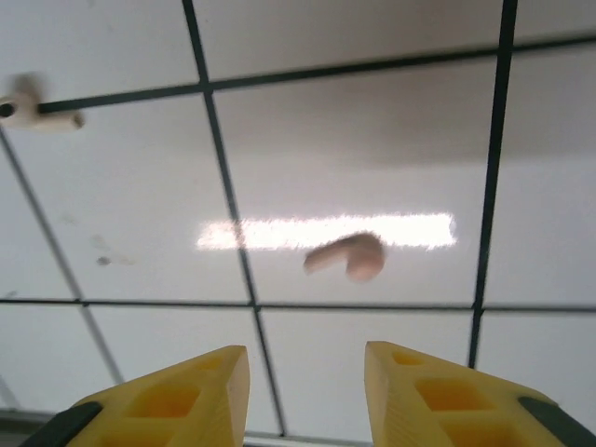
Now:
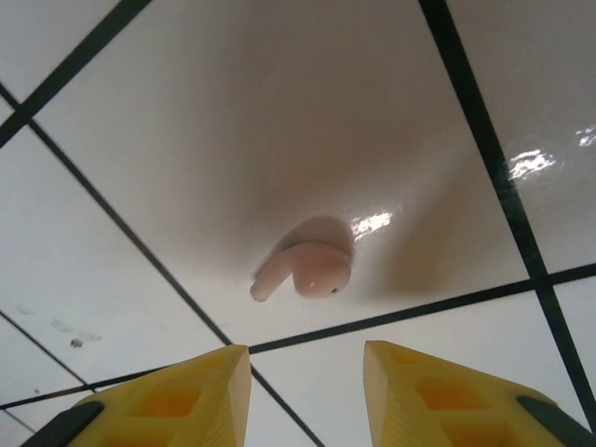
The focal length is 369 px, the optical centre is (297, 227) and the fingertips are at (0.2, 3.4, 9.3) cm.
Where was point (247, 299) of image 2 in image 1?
[296, 269]
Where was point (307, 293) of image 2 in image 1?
[352, 277]
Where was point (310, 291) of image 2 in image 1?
[355, 276]
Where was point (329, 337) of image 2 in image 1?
[330, 314]
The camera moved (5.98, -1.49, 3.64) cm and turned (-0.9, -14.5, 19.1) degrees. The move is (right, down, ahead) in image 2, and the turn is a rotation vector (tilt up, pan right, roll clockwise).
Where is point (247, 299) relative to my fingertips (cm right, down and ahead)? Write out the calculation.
In image 1: (296, 269)
Lens distortion: small
Corrected for the turn = (296, 269) rotated by (0.9, 14.5, -19.1) degrees = (403, 247)
Disparity in x = 403 - 247 = 156 px
Pixels from centre = 403 - 297 = 106 px
Depth = (focal length * move right - pixels from centre * move ahead) / disparity = (369 * 5.98 - 106 * 3.64) / 156 = (2206.62 - 385.84) / 156 = 1820.78 / 156 = 11.7 cm
Right of the camera = (x - centre x) * depth / focal length = (247 - 297) * 11.7 / 369 = -1.6 cm
Down from the camera = (y - centre y) * depth / focal length = (299 - 227) * 11.7 / 369 = 2.3 cm
From the fingertips = (right, down, depth) - fingertips = (-1.6, 2.3, 11.7) - (0.2, 3.4, 9.3) = (-1.8, -1.1, 2.4) cm
Is that point where the fingertips would close? no
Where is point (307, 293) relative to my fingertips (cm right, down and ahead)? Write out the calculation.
In image 1: (352, 277)
Lens distortion: small
Corrected for the turn = (352, 277) rotated by (0.9, 14.5, -19.1) degrees = (465, 236)
Disparity in x = 465 - 307 = 158 px
Pixels from centre = 465 - 297 = 168 px
Depth = (focal length * move right - pixels from centre * move ahead) / disparity = (369 * 5.98 - 168 * 3.64) / 158 = (2206.62 - 611.52) / 158 = 1595.1 / 158 = 10.1 cm
Right of the camera = (x - centre x) * depth / focal length = (307 - 297) * 10.1 / 369 = 0.3 cm
Down from the camera = (y - centre y) * depth / focal length = (293 - 227) * 10.1 / 369 = 1.8 cm
From the fingertips = (right, down, depth) - fingertips = (0.3, 1.8, 10.1) - (0.2, 3.4, 9.3) = (0.1, -1.6, 0.8) cm
Is that point where the fingertips would close? maybe
